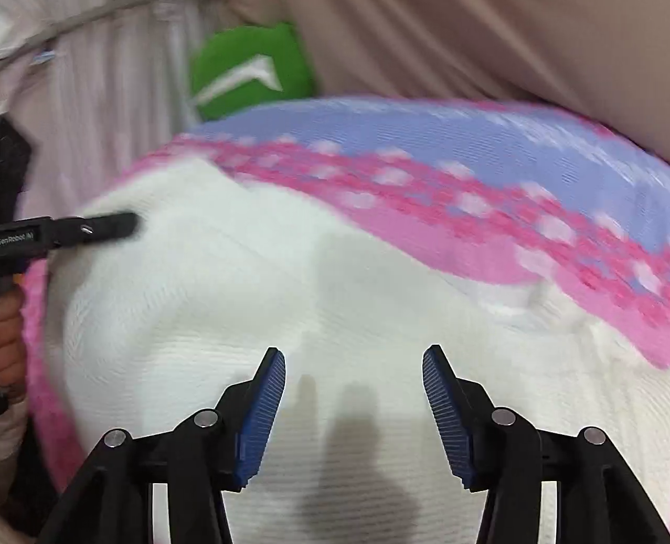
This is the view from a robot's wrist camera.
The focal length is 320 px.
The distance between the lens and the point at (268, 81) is 67.6 cm.
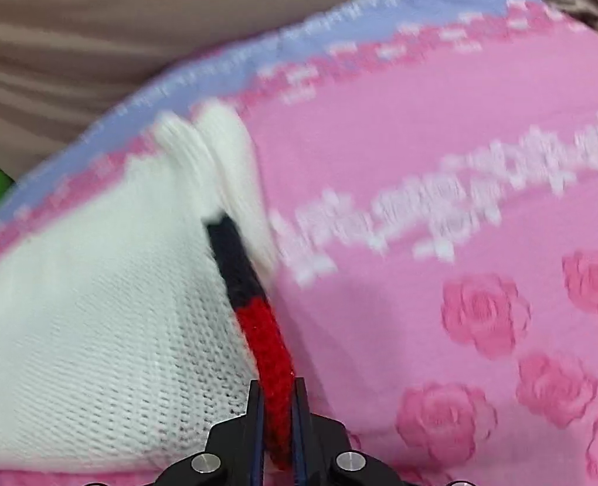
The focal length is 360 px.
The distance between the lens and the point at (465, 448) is 10.4 cm.
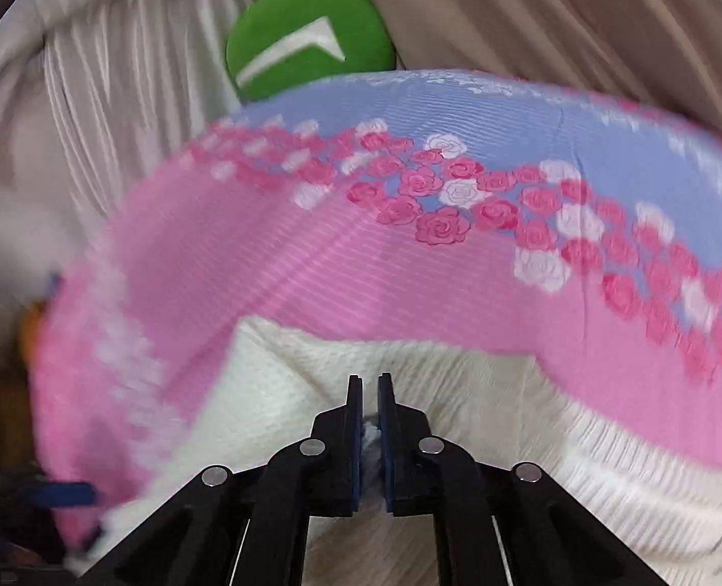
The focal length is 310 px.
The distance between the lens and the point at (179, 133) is 51.3 cm.
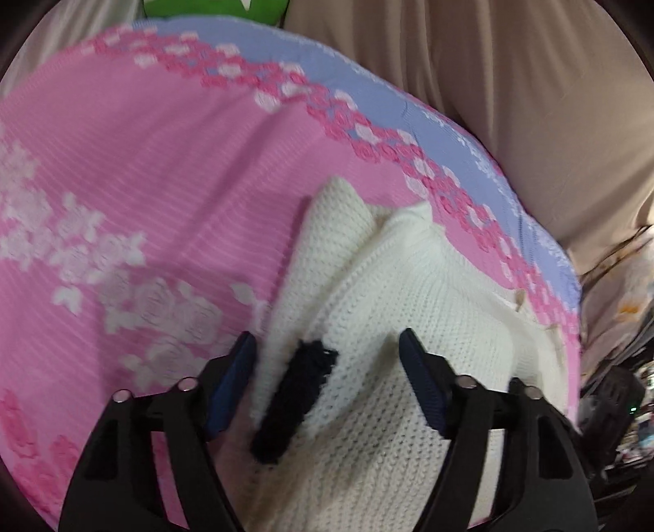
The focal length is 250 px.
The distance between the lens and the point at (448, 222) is 26.9 cm.
